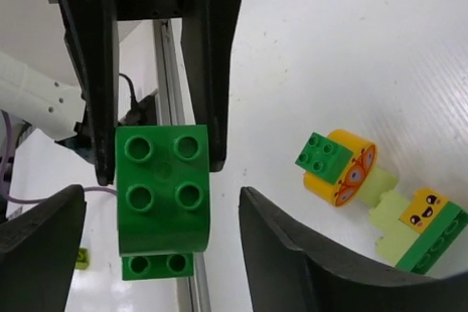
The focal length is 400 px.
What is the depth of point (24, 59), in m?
0.835
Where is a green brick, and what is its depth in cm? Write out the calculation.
Location: (324, 158)
Edges: (304, 146), (343, 169)
Apparent span = sqrt((343 - 304)^2 + (169 - 146)^2) = 45 px
Physical span ≈ 3.6 cm
Depth = focal length * physical span / apparent span = 400 * 3.6 / 45 = 32.0 cm
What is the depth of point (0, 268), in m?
0.078
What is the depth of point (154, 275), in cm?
16.2
